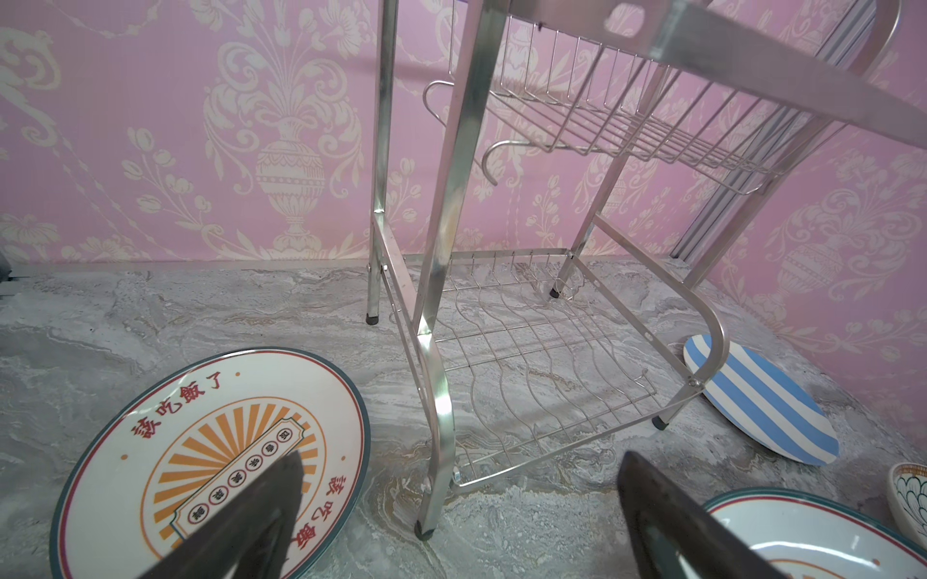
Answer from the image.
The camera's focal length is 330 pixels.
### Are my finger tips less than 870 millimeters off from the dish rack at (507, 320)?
Yes

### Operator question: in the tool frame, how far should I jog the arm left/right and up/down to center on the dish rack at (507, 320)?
Right 71 millimeters and down 176 millimeters

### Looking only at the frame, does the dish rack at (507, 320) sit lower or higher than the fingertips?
Higher

